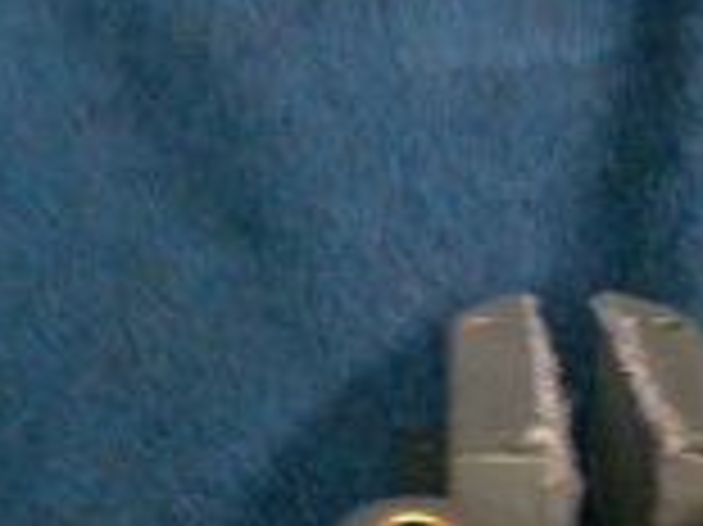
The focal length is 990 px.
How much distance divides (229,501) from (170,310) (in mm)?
23

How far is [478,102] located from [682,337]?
0.043m

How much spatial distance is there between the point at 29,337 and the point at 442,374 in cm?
4.6

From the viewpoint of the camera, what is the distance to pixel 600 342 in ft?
0.317

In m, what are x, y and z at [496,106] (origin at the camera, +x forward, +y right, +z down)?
(0.120, 0.018, -0.019)

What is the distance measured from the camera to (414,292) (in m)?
0.111

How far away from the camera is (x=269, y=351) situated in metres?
0.112

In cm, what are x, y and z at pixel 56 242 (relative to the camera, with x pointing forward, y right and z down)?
(12.0, -3.3, -0.2)

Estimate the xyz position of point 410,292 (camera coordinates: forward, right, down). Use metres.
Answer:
(0.111, 0.007, 0.003)

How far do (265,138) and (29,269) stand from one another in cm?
3.1

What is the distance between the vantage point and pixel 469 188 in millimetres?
116

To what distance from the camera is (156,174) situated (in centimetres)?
12.1

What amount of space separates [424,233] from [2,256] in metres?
0.048

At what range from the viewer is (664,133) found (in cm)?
11.5

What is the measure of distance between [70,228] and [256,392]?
3.0 centimetres

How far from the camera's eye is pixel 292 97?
0.118m

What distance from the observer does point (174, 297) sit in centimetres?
11.6

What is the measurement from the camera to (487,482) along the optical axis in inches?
3.00
